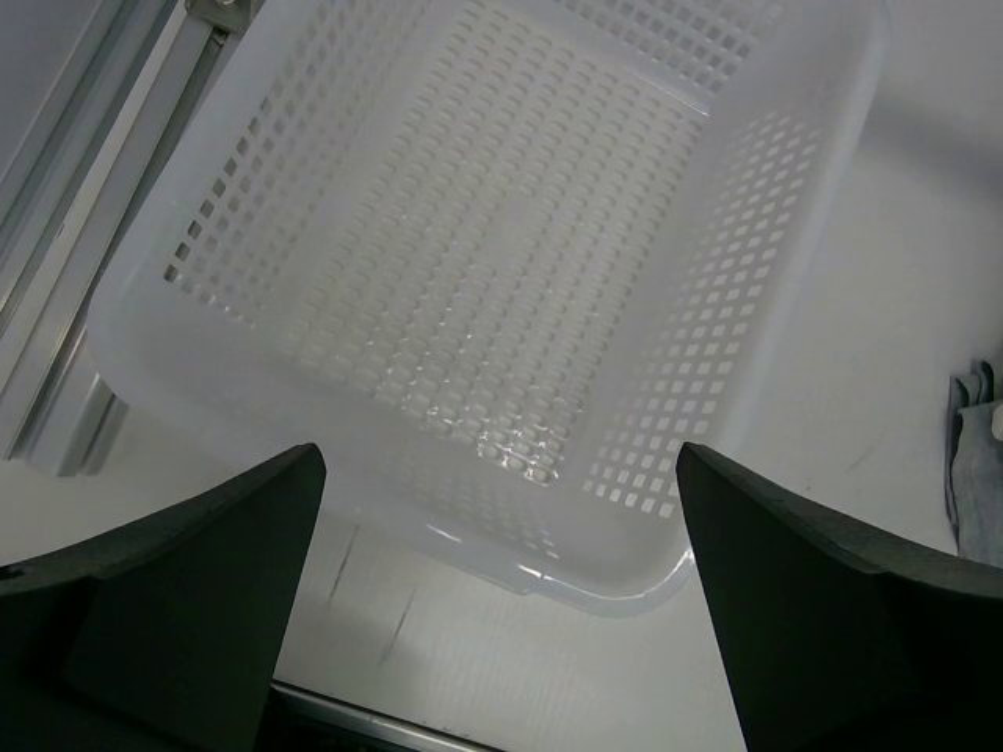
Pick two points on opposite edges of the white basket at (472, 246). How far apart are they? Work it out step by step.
Real size ≈ 26.4 cm
Opposite edges: (207, 102), (780, 328)
Apparent size = √((780 − 207)² + (328 − 102)²) = 616 px
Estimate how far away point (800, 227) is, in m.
0.289
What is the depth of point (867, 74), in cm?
30.3
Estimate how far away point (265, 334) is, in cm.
32.9
